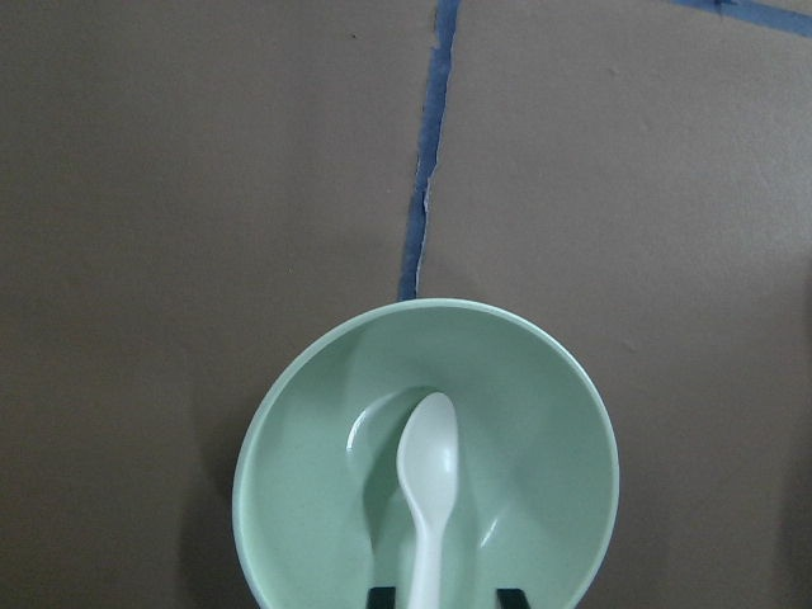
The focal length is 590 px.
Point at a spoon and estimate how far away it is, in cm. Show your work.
Position in the image: (429, 470)
Edges: (406, 501), (456, 501)
Span in pixels = 456 − 406 = 50 px
True span ≈ 2.0 cm
Depth = focal length × true span / span in pixels = 590 × 2.0 / 50 = 23.6 cm
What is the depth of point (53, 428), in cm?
23.3
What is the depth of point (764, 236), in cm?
28.5
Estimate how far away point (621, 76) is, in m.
0.27
